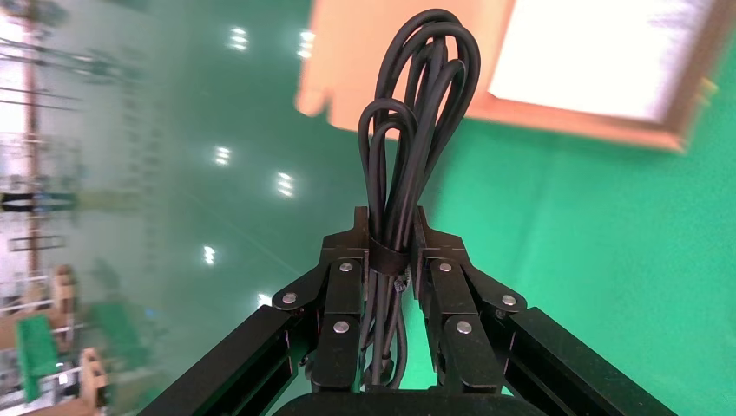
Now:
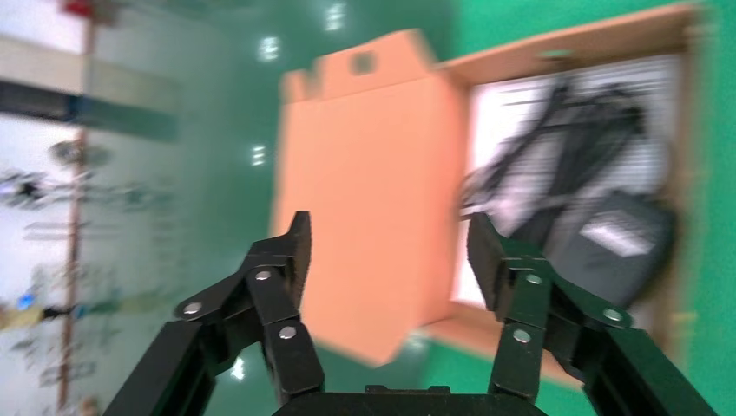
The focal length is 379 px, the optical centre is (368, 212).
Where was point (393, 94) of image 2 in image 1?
out of view
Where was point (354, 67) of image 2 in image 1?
out of view
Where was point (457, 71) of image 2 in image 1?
out of view
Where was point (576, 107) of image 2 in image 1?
out of view
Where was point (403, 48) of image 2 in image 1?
out of view
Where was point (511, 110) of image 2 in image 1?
out of view
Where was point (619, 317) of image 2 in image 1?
on the gripper
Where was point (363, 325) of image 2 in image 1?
hidden
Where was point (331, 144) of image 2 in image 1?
out of view
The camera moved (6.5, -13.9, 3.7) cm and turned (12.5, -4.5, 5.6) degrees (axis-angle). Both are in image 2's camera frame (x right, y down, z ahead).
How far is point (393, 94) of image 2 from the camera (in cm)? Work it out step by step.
In image 1: out of view, so can't triangulate
Depth ≈ 41.9 cm
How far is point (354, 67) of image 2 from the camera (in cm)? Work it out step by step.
In image 1: out of view, so can't triangulate
Depth ≈ 46.7 cm
